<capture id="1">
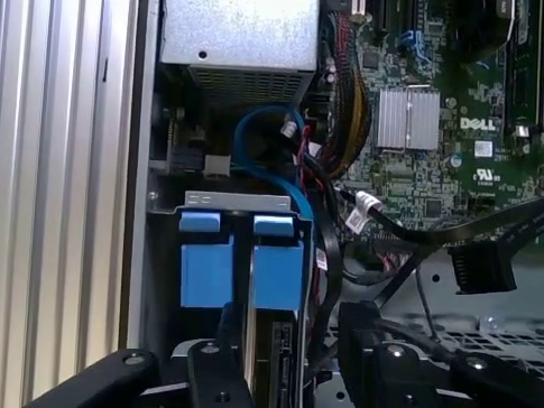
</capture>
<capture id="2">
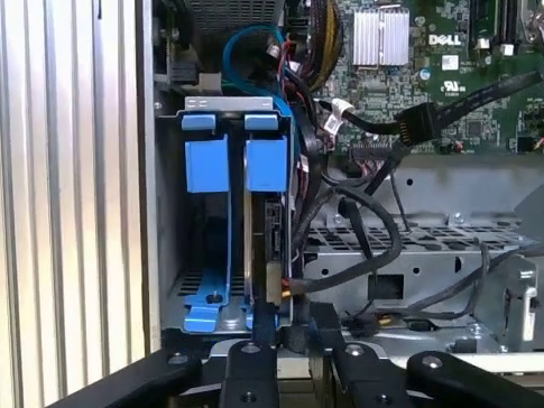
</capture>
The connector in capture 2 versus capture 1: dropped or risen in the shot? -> risen
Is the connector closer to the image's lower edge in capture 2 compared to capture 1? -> no
